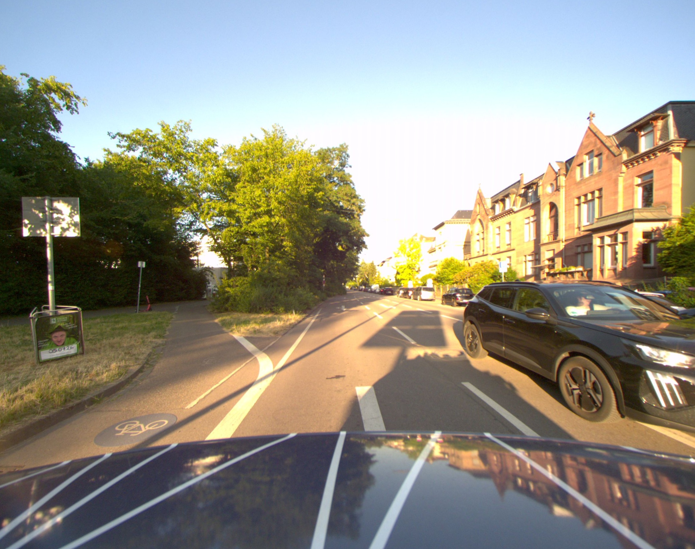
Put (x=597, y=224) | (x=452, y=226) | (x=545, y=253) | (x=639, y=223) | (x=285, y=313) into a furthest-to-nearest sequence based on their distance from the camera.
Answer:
(x=452, y=226)
(x=545, y=253)
(x=597, y=224)
(x=639, y=223)
(x=285, y=313)

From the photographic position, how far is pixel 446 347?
7253 mm

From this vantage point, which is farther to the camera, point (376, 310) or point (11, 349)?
point (376, 310)

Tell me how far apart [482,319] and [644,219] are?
65.6 feet

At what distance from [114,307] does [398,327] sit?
809 inches

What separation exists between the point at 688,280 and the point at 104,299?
3338 centimetres

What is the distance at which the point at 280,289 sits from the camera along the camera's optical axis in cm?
1645

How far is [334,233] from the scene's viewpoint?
30872 millimetres

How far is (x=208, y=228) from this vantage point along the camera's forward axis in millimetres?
18267

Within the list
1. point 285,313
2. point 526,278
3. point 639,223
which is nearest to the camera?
point 285,313

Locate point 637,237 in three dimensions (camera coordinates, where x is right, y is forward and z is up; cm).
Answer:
(1791, 1786, 225)

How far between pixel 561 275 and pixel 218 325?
26424 millimetres

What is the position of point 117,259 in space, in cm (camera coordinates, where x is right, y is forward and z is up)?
(-1555, 1879, 98)

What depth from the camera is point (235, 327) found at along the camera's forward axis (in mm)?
11163

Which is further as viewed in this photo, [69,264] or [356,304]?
[356,304]

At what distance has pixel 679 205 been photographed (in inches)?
702

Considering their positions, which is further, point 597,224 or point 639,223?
point 597,224

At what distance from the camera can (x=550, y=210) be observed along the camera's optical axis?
1087 inches

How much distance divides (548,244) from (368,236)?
56.4 feet

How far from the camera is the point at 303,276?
25.8m

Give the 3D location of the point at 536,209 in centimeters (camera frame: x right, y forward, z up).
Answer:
(1953, 2998, 670)

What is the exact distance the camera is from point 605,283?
19.4 m

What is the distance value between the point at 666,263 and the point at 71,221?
955 inches
